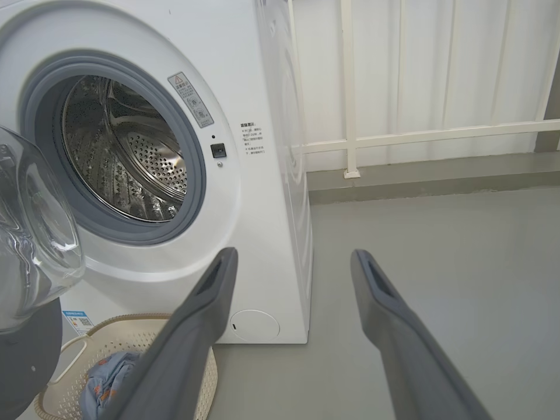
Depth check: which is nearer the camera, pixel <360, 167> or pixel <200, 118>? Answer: Pixel <200, 118>
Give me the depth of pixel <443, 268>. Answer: 78.0 cm
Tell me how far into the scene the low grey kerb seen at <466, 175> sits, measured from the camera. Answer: 114.2 cm
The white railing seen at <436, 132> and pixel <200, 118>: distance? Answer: 106.9 cm
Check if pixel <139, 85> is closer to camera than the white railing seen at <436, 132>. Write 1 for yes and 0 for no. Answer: 1
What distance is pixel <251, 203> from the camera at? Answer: 45.9 cm
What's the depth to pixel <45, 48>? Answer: 40.1 cm
